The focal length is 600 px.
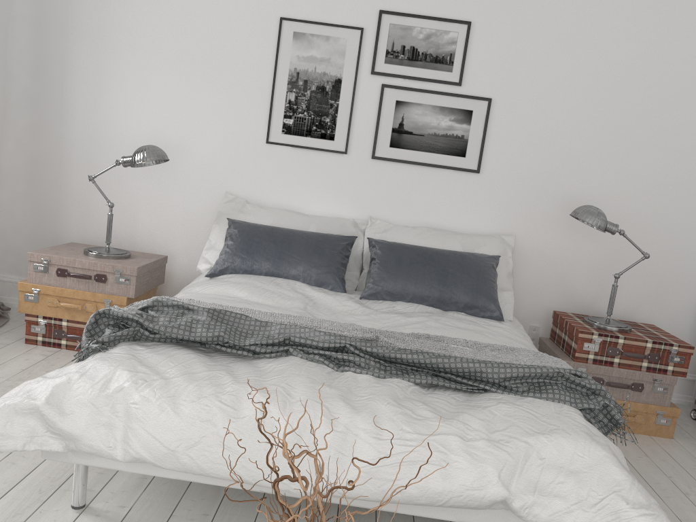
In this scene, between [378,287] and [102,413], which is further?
[378,287]

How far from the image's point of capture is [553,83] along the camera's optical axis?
3.89 metres

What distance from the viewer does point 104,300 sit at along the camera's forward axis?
3.49 m

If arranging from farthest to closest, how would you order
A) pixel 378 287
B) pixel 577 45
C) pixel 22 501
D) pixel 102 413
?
1. pixel 577 45
2. pixel 378 287
3. pixel 22 501
4. pixel 102 413

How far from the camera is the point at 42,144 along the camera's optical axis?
4.10m

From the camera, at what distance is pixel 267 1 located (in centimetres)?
390

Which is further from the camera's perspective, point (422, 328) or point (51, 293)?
point (51, 293)

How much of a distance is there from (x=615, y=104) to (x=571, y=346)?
1619 mm

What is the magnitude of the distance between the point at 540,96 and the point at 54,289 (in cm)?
322

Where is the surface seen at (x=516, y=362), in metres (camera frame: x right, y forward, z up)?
(0.70, 2.51, -0.42)

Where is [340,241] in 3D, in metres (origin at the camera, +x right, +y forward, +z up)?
(-0.04, 3.64, 0.12)

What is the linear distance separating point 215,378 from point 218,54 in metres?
2.65

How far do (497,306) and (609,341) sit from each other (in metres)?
0.66

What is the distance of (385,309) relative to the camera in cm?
333

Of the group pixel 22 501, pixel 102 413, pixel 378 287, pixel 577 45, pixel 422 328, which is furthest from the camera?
pixel 577 45

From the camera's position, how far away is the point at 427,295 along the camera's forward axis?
3.42 meters

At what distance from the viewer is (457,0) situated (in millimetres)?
3847

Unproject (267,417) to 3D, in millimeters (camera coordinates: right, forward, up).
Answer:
(-253, 1895, -492)

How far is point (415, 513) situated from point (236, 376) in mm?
745

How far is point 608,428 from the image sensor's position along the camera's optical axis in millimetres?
2138

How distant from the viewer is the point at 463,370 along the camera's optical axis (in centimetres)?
225

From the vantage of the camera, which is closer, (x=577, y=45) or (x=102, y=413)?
(x=102, y=413)

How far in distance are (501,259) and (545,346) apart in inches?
23.9
